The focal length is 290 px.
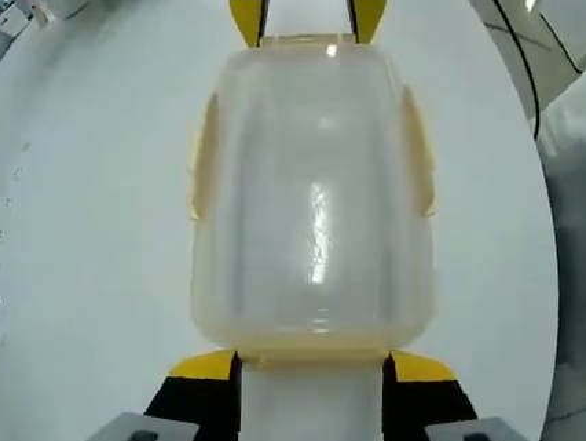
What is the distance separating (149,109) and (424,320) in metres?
0.30

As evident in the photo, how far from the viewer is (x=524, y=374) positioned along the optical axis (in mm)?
149

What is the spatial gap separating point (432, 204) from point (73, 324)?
31.7cm

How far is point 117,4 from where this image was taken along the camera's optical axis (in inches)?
13.76

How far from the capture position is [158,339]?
0.18 m

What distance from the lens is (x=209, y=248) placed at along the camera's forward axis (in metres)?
0.20

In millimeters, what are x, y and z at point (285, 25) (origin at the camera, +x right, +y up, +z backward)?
(-12, 212, -266)

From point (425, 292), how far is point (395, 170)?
91mm

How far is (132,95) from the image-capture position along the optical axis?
0.26m

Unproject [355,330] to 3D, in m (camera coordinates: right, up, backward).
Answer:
(0.039, -0.069, -0.171)

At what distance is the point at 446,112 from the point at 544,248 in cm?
14.8

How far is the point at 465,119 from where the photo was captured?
0.21m

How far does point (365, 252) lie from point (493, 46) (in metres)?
0.31

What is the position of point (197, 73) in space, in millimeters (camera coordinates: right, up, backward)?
(-98, 146, -254)

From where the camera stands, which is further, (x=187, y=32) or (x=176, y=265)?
(x=187, y=32)

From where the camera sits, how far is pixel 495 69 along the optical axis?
0.23 meters

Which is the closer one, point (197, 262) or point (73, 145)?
point (197, 262)

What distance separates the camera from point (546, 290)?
0.543ft

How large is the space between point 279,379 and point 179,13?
43.2 centimetres

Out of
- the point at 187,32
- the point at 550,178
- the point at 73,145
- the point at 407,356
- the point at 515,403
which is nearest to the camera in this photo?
the point at 407,356

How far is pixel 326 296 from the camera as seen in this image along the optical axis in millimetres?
179

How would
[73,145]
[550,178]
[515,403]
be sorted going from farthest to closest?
[73,145]
[550,178]
[515,403]
